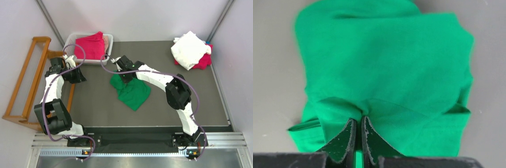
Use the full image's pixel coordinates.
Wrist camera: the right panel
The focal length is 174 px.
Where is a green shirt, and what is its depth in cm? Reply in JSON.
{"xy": [382, 64], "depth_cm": 15.3}
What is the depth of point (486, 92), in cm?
20.0
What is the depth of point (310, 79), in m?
0.159
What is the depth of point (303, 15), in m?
0.157
